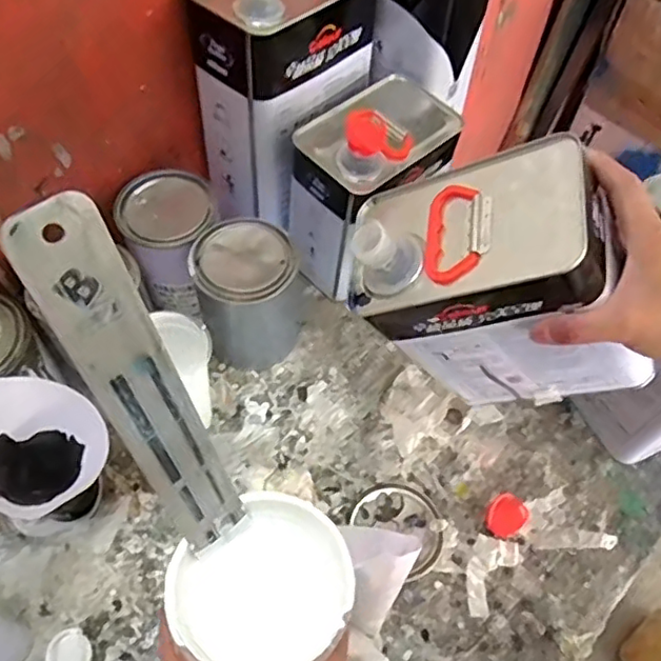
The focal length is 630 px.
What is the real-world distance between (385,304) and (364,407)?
0.261 meters

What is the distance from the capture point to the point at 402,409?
2.242ft

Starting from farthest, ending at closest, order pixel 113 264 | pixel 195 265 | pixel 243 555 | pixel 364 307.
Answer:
pixel 195 265
pixel 364 307
pixel 243 555
pixel 113 264

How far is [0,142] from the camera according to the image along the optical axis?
55.0 cm

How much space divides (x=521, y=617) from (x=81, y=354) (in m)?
0.506

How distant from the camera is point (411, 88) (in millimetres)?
697

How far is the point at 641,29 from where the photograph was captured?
2.796 ft

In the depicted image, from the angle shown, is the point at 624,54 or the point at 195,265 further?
the point at 624,54

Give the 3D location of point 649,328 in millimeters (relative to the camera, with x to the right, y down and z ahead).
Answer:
(194, -1, 388)

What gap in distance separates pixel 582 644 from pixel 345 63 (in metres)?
0.610

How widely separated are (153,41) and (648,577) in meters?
1.403

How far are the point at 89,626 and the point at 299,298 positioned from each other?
40.1 centimetres

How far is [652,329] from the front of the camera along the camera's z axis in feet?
1.272

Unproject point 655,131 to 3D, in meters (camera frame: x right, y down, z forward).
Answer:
(0.466, -0.286, 0.928)

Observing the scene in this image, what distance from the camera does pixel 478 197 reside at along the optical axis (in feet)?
1.427

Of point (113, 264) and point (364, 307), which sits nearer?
point (113, 264)

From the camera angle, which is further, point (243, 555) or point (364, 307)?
point (364, 307)

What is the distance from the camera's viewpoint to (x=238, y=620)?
11.55 inches

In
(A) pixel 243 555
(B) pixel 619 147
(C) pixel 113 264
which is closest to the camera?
(C) pixel 113 264

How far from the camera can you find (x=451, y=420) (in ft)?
2.234

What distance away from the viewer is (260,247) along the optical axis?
0.627m

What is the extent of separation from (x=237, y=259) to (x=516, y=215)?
296 mm

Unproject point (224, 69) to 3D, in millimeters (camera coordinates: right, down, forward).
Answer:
(-100, -246, 612)
